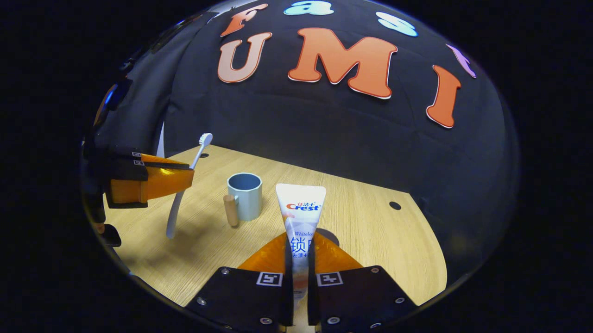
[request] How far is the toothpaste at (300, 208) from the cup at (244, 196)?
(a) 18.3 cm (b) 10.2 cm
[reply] (a)
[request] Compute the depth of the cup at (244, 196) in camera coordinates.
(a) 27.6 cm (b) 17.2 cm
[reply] (a)
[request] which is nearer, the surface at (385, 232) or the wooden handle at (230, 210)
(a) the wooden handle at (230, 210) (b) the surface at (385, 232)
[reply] (a)
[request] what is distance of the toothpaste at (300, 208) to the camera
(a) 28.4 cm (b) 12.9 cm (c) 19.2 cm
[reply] (b)
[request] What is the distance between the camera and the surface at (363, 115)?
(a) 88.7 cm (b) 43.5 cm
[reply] (b)
